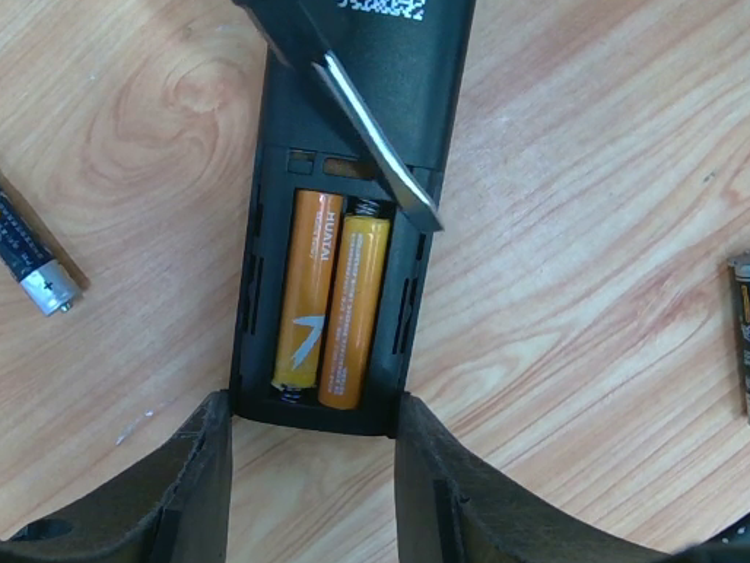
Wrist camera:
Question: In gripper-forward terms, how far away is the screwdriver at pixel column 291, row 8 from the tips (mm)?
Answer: about 38 millimeters

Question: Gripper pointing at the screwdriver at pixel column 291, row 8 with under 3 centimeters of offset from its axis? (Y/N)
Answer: N

